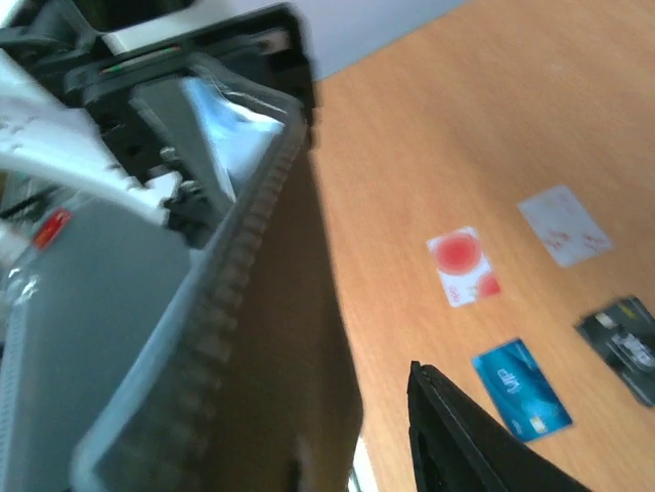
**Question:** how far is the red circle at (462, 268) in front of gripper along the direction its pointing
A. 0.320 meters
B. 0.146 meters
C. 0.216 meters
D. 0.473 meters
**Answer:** A

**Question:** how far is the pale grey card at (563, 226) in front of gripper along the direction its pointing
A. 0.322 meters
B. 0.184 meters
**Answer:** A

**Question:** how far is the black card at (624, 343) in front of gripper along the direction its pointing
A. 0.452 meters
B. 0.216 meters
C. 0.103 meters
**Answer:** B

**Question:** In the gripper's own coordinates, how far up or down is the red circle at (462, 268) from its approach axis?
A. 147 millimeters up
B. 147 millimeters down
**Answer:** B

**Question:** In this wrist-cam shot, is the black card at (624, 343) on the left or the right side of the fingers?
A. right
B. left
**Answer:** A

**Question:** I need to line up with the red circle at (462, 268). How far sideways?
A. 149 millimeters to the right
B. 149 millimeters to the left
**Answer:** A

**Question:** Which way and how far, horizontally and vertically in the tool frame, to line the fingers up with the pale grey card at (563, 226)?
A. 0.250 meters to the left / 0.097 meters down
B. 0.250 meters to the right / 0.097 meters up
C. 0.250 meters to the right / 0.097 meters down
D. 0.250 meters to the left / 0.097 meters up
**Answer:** C

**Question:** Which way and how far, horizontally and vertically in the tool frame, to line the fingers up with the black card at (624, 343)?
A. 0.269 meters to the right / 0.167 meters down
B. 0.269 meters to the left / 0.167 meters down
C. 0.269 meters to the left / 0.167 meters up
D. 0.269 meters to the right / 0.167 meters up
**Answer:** A

